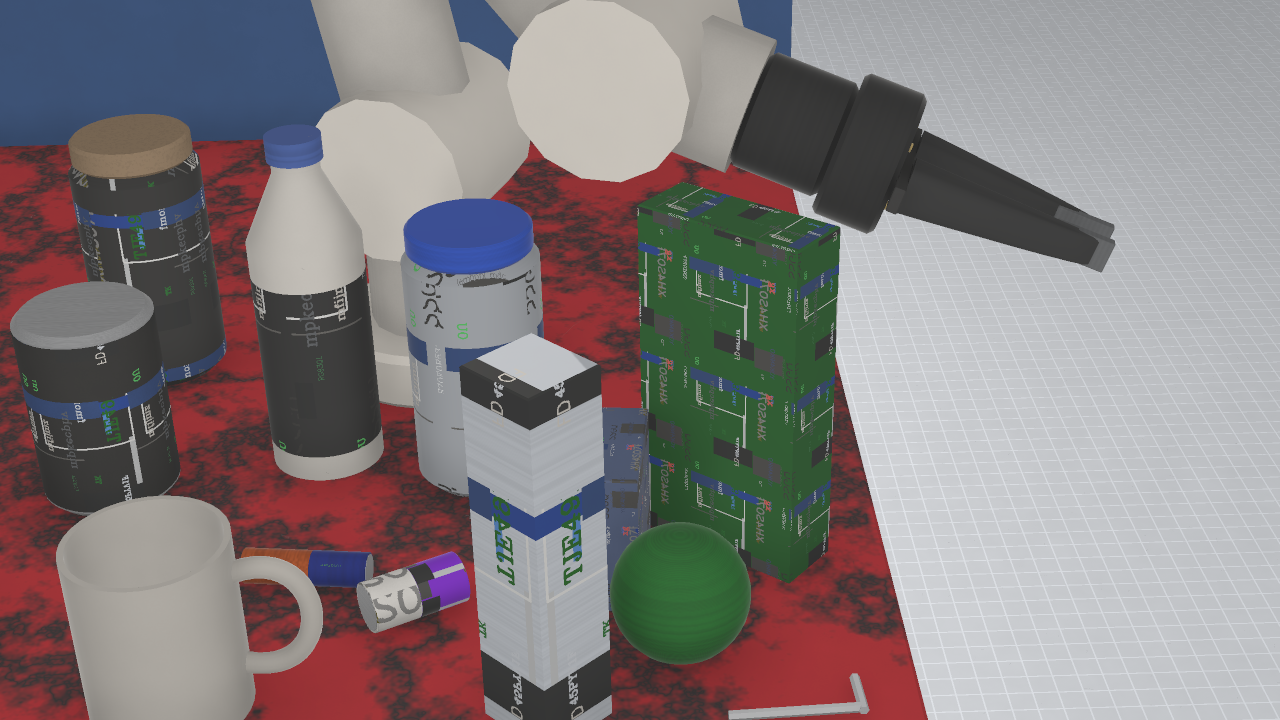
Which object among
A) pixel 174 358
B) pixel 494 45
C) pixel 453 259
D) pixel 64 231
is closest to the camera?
pixel 453 259

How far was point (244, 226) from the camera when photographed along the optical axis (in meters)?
1.306

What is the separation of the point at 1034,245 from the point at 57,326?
1.675 feet

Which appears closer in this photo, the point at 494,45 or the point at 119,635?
the point at 119,635

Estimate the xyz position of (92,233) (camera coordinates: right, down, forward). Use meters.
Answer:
(-0.322, -0.074, 1.047)

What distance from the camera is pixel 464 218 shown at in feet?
3.077

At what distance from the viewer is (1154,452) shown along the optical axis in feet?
8.006

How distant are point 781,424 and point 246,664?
27.5 cm

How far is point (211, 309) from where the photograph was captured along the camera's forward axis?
3.588 feet

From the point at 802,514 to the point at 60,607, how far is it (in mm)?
376

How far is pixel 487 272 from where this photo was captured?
91.4 centimetres

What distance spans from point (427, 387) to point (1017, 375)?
1.817 m

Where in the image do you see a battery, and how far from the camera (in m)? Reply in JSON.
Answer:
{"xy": [413, 592], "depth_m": 0.867}

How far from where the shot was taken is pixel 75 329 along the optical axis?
92.4cm

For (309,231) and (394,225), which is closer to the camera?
(309,231)

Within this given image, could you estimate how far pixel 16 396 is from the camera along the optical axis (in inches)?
42.84

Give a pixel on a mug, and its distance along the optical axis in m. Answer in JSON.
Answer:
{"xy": [174, 622], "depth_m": 0.766}

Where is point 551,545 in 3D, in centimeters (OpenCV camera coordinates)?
(-3.7, 7.8, 74.4)

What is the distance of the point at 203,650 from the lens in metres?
0.782
